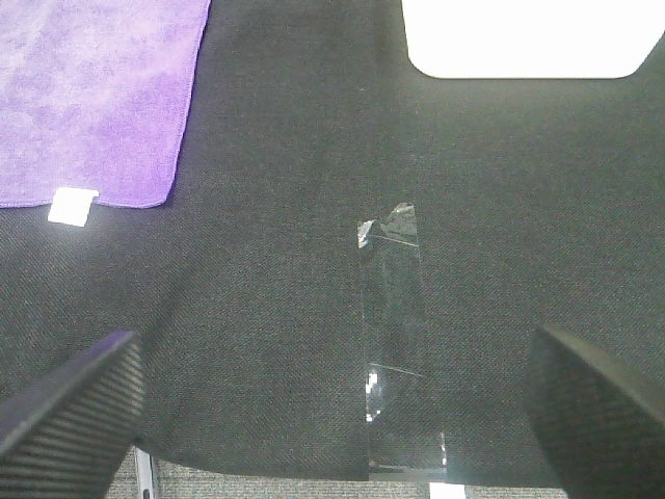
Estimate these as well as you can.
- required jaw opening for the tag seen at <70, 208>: 0.028m
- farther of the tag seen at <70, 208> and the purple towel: the purple towel
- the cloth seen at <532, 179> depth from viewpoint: 0.398m
